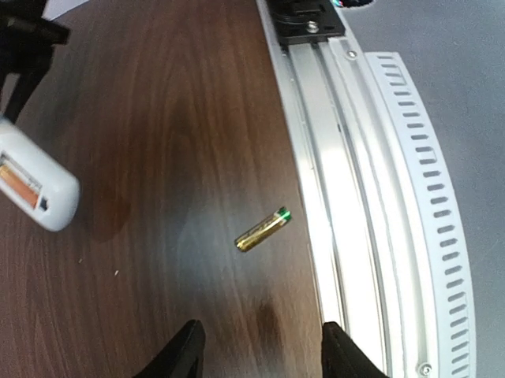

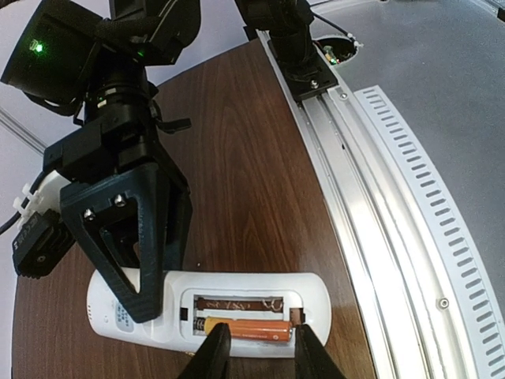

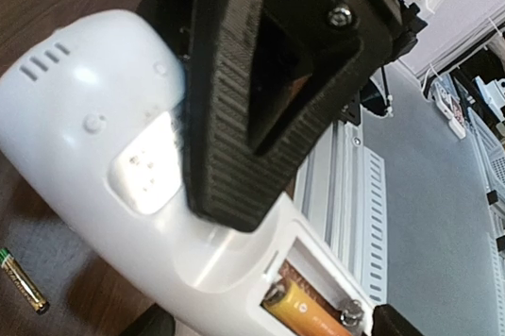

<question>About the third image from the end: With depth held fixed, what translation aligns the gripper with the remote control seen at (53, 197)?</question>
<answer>13.4 centimeters left; 3.1 centimeters up</answer>
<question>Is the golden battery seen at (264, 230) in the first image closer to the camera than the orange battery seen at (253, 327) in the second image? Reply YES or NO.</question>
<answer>NO</answer>
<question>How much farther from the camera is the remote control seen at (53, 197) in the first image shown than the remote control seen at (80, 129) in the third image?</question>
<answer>8.8 centimeters</answer>
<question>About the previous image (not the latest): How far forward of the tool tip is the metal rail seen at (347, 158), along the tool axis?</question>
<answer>21.9 centimeters</answer>
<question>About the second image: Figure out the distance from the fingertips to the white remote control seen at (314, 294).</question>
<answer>4.0 centimeters</answer>
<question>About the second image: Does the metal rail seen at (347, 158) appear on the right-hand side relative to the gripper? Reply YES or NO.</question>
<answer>YES</answer>
